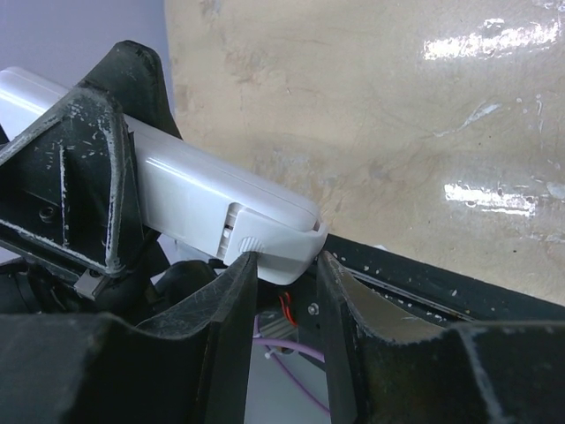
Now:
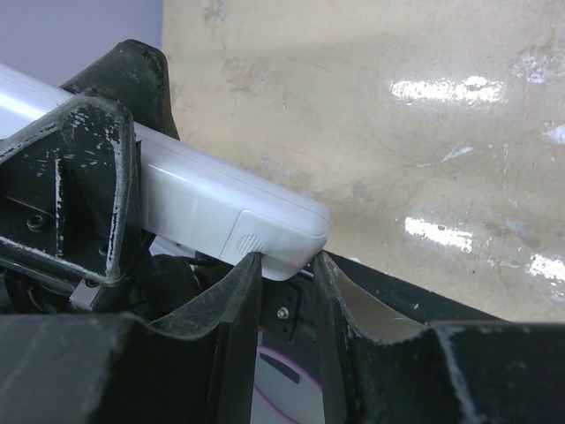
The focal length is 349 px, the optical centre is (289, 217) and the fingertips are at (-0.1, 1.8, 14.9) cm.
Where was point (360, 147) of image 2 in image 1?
[370, 123]
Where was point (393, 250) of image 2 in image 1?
[419, 233]
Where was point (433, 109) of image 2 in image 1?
[445, 66]
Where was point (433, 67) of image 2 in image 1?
[440, 17]
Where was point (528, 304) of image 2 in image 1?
out of view
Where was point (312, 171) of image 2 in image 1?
[325, 157]
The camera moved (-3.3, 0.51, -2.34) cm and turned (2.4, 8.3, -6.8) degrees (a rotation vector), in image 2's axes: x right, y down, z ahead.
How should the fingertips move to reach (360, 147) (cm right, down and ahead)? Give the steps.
Match in image 1: (370, 123)
Lens distortion: small
Corrected for the turn = (370, 123) rotated by (-2.4, -8.3, 6.8) degrees = (327, 148)
Parallax in x = 327 - 360 = -33 px
Pixels from centre = 327 - 289 = 38 px
Depth = (focal length * move right - pixels from centre * move ahead) / parallax = (349 * (-3.3) - 38 * (-2.34)) / (-33) = (-1151.7 - (-88.92)) / (-33) = -1062.78 / (-33) = 32.2 cm
Right of the camera = (x - centre x) * depth / focal length = (360 - 289) * 32.2 / 349 = 6.6 cm
Down from the camera = (y - centre y) * depth / focal length = (147 - 217) * 32.2 / 349 = -6.5 cm
Offset = (right, down, depth) - fingertips = (6.6, -6.5, 32.2) - (-0.1, 1.8, 14.9) = (6.7, -8.3, 17.3) cm
Would the fingertips close on that exact spot? no
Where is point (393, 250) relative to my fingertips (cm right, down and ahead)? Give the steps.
Match in image 1: (419, 233)
Lens distortion: small
Corrected for the turn = (419, 233) rotated by (-2.4, -8.3, 6.8) degrees = (361, 259)
Parallax in x = 361 - 393 = -32 px
Pixels from centre = 361 - 289 = 72 px
Depth = (focal length * move right - pixels from centre * move ahead) / parallax = (349 * (-3.3) - 72 * (-2.34)) / (-32) = (-1151.7 - (-168.48)) / (-32) = -983.22 / (-32) = 30.7 cm
Right of the camera = (x - centre x) * depth / focal length = (393 - 289) * 30.7 / 349 = 9.1 cm
Down from the camera = (y - centre y) * depth / focal length = (250 - 217) * 30.7 / 349 = 2.9 cm
Offset = (right, down, depth) - fingertips = (9.1, 2.9, 30.7) - (-0.1, 1.8, 14.9) = (9.2, 1.1, 15.8) cm
Would the fingertips close on that exact spot? no
